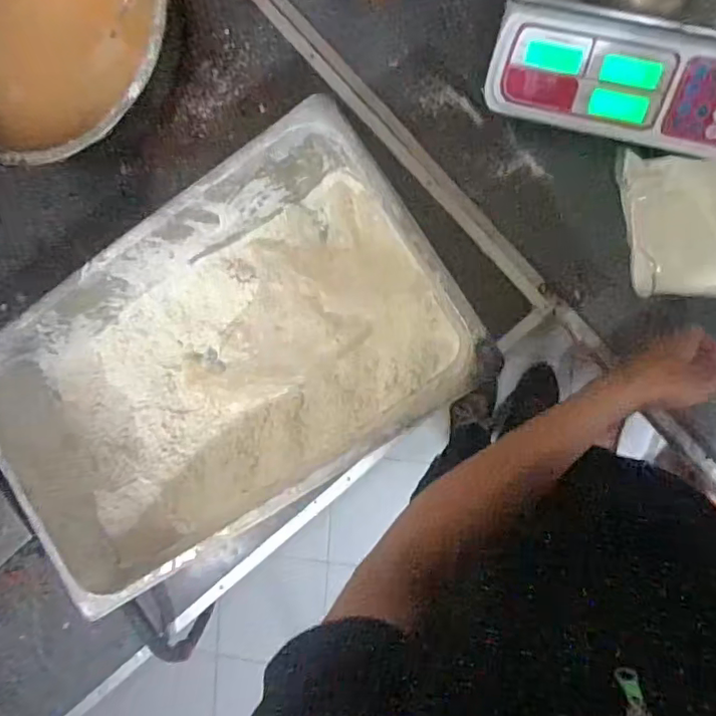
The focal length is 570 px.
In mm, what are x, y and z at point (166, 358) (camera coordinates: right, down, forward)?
(-249, -1, 745)

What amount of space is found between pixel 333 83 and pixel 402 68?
0.289 ft

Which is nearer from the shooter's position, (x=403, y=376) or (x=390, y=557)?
(x=390, y=557)

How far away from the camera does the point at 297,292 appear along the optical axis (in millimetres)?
686

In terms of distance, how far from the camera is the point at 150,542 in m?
0.700

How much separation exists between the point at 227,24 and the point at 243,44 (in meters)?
0.030

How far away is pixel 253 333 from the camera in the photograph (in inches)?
27.13

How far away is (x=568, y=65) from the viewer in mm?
579

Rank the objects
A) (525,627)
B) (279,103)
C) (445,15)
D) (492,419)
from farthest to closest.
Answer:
(279,103), (445,15), (492,419), (525,627)

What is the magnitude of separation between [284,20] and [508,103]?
303 millimetres

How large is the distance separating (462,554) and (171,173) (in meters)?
0.586

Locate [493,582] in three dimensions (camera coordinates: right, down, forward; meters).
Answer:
(0.101, 0.167, 0.428)

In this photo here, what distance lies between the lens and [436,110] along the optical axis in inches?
26.32

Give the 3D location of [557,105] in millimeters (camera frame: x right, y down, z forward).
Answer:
(216, -273, 603)

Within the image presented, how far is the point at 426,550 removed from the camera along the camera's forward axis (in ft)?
1.422

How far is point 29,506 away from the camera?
666 mm

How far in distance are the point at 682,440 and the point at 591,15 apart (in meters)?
0.465

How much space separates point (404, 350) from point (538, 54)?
34.9cm

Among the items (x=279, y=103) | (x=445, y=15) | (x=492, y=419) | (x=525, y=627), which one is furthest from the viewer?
(x=279, y=103)

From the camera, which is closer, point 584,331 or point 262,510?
point 262,510

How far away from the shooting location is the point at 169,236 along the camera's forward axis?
629mm

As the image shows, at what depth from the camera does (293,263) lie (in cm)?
69.5

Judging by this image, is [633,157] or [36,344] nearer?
[633,157]
